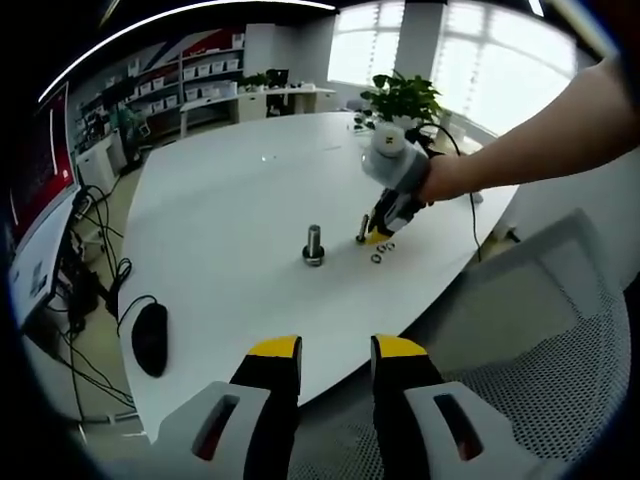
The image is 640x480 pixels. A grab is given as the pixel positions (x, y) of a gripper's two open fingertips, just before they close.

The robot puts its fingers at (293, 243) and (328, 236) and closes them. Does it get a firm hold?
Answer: Yes

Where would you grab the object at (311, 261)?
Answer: [[292, 243], [334, 245]]

